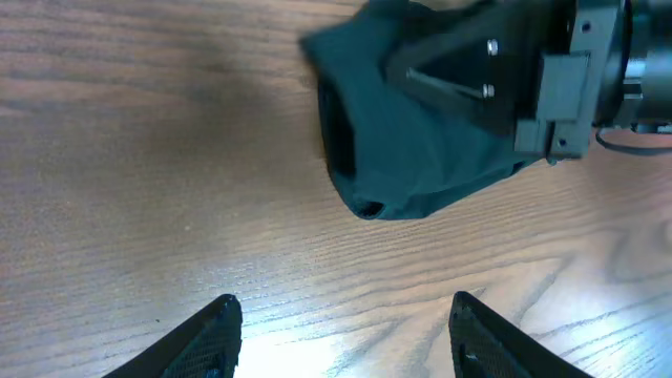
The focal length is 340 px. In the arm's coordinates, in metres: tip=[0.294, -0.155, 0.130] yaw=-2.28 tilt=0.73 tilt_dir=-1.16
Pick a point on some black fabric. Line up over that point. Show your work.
Black fabric: pixel (412, 158)
Going straight down, the gripper lands at: (259, 277)
Gap right in the image ≈ 0.101 m
Gap up in the image ≈ 0.085 m
Image right, in the arm's axes = (cos(yaw), sin(yaw)) = (cos(-2.28), sin(-2.28)) = (-0.651, -0.759)
Image up, in the arm's axes = (-sin(yaw), cos(yaw)) = (0.759, -0.651)
Move = gap right × image right + gap up × image up = 0.101 × (-0.651, -0.759) + 0.085 × (0.759, -0.651) = (-0.001, -0.132) m
Target = tip + move = (0.294, -0.155) + (-0.001, -0.132) = (0.293, -0.287) m
Length of the move = √((-0.001)² + (-0.132)²) = 0.132 m
Already lined up (within 0.02 m)? 0.132 ≥ 0.02, so no
